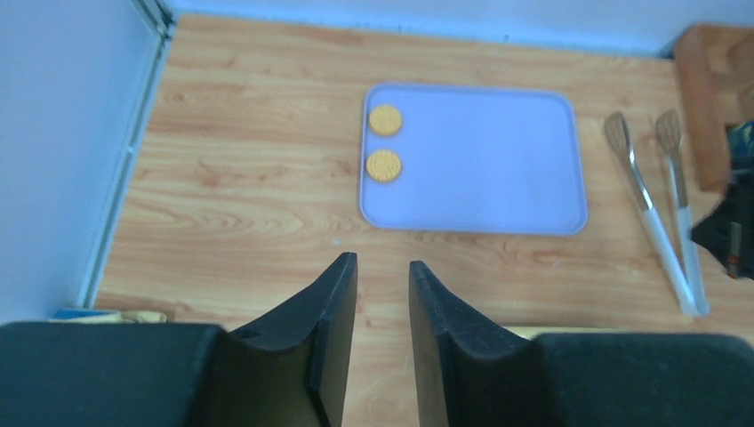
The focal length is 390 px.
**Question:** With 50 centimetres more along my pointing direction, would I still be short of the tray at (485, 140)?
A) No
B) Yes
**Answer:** A)

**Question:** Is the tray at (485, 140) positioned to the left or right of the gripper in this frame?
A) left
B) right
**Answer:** B)

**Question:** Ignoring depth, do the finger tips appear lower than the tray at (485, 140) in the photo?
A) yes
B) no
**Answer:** A)

